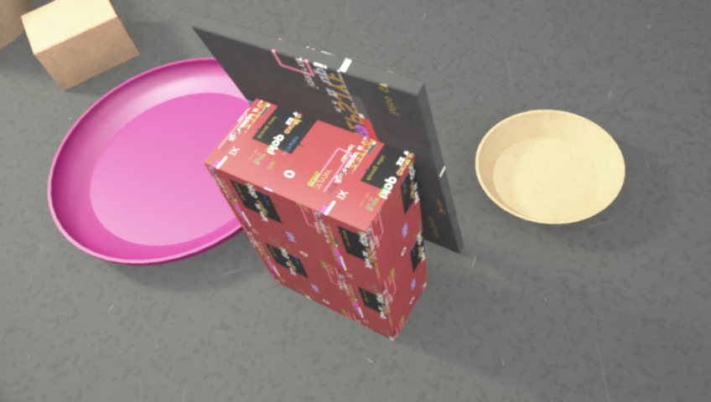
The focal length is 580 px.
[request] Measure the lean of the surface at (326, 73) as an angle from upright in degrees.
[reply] 11°
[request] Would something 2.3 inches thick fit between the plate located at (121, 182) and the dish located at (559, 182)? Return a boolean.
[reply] true
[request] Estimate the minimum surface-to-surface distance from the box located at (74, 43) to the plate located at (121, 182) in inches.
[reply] 1.9 inches
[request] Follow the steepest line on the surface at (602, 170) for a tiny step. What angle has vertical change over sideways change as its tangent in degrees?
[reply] 51°
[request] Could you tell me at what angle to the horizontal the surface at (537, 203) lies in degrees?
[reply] 0°
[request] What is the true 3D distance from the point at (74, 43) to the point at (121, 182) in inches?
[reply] 5.0 inches
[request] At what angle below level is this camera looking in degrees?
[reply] 55°
